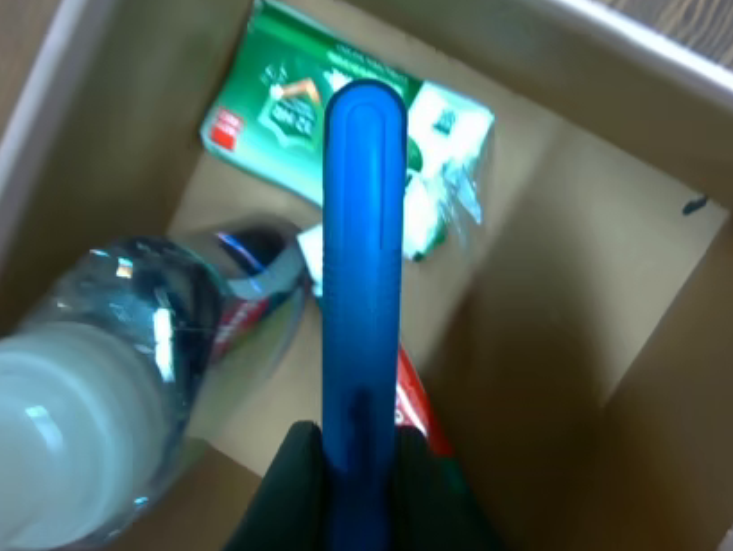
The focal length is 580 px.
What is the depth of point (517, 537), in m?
0.23
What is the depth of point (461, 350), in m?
0.22
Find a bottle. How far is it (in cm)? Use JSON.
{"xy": [49, 447], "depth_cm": 10.6}
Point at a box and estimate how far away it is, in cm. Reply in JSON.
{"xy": [667, 343], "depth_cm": 19.9}
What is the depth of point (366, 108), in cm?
7.0
